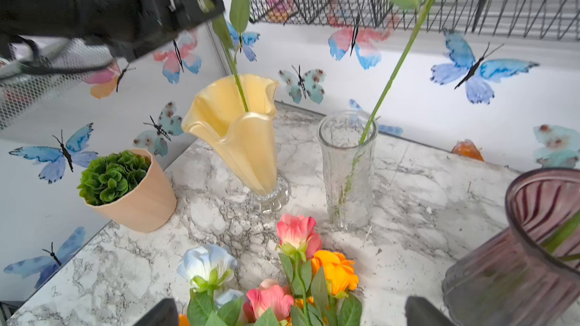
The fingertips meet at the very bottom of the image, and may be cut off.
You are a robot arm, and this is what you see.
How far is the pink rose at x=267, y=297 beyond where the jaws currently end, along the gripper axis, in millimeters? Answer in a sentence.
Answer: Along the gripper's pointing direction, the pink rose at x=267, y=297 lies ahead of the fingertips by 158 millimeters.
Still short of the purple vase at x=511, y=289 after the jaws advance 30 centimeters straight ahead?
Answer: no
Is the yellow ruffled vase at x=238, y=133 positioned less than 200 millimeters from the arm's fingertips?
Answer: no
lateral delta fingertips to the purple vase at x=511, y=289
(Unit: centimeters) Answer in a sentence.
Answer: Lining my fingers up with the purple vase at x=511, y=289 takes a sideways move of 22 centimeters to the right.
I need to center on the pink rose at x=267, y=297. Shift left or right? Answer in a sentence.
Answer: To reach the pink rose at x=267, y=297, the hand has to go left.
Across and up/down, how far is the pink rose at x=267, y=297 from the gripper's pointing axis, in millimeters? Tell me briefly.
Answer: Shift 25 millimeters to the left and 190 millimeters down.
